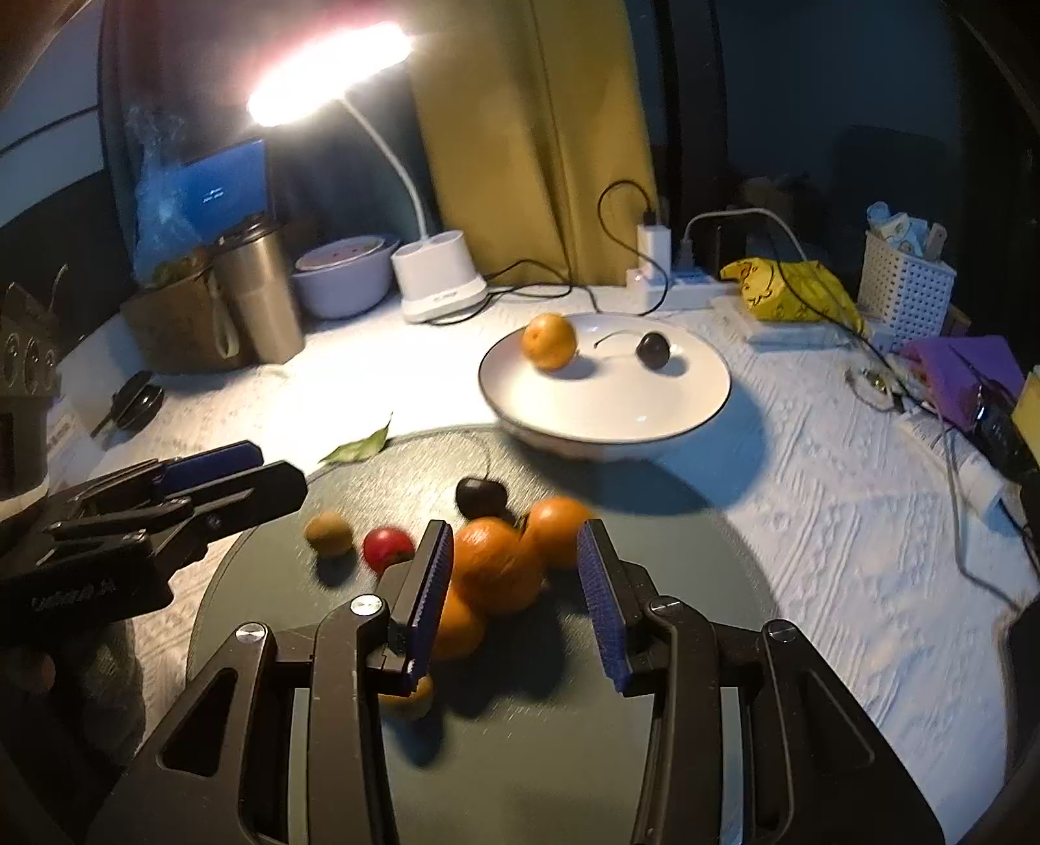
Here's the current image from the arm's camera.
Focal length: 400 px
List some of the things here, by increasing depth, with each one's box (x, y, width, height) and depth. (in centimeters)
round gray placemat: [188, 427, 589, 418], 12.4 cm
orange fruit: [378, 675, 56, 47], 12.4 cm
orange fruit: [432, 586, 54, 74], 14.3 cm
orange fruit: [452, 517, 91, 99], 14.7 cm
orange fruit: [524, 497, 71, 71], 17.2 cm
red cherry tomato: [362, 526, 53, 49], 18.0 cm
small yellow fruit: [304, 511, 50, 46], 19.1 cm
dark cherry: [455, 477, 53, 43], 20.2 cm
green leaf: [320, 421, 70, 42], 27.1 cm
white plate: [478, 313, 253, 148], 27.4 cm
dark cherry: [636, 332, 34, 38], 29.1 cm
orange fruit: [521, 313, 57, 58], 29.4 cm
yellow plastic package: [720, 257, 144, 78], 30.9 cm
blue bowl: [293, 235, 106, 85], 41.2 cm

